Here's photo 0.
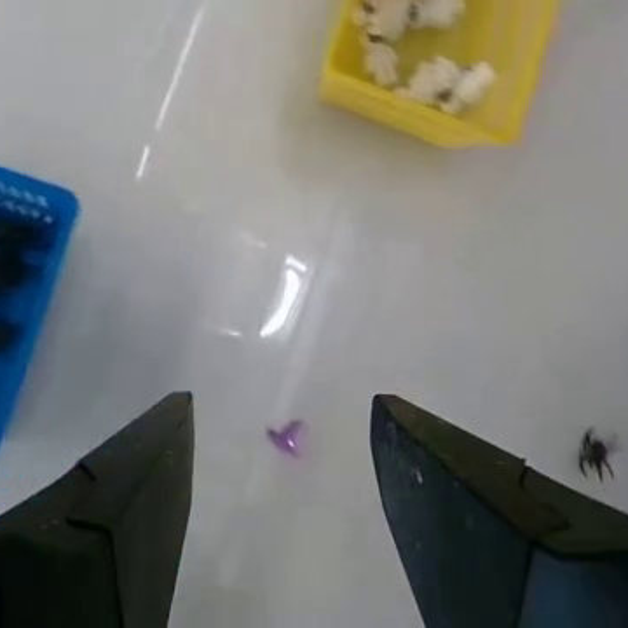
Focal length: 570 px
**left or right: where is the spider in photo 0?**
Right.

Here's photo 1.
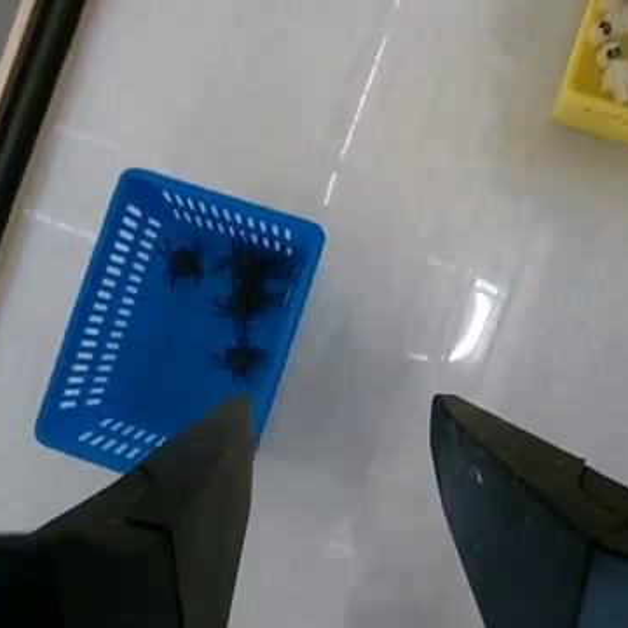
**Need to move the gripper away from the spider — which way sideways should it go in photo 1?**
Right.

